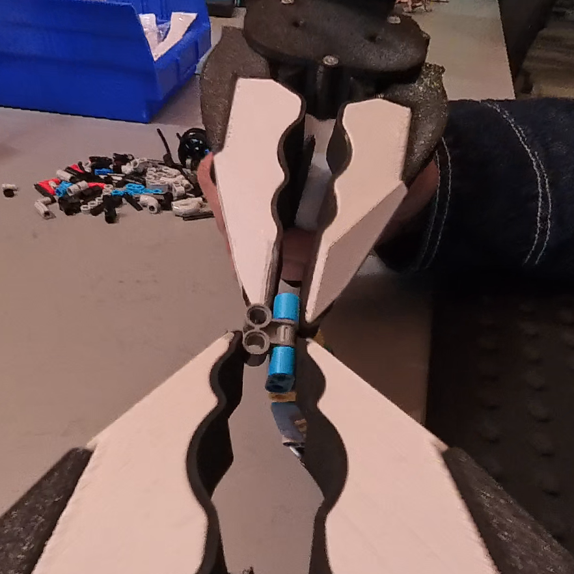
<question>When you look at this picture and think about how far things are from the camera, which would you say is nearer, the spot at (513, 241) or the spot at (0, 215)? Tell me briefly.</question>
<answer>The spot at (513, 241) is the nearer one.</answer>
<question>I want to know how far the spot at (273, 435) is from the camera. Tell me briefly.</question>
<answer>It's 24.8 cm away.</answer>
<question>Could you work out the distance between the spot at (0, 215) and the spot at (120, 371)? Tell me briefly.</question>
<answer>Straight line: 20.3 cm.</answer>
<question>Pick the nearer of the spot at (523, 517) and the spot at (120, 371). Tell me briefly.</question>
<answer>The spot at (523, 517) sits closer.</answer>
<question>From the camera, how far is the spot at (157, 289)? Tell me briefly.</question>
<answer>Around 34.3 cm.</answer>
<question>Could you estimate how far the spot at (509, 539) is from the camera? Tell me briefly.</question>
<answer>It's about 7.2 cm away.</answer>
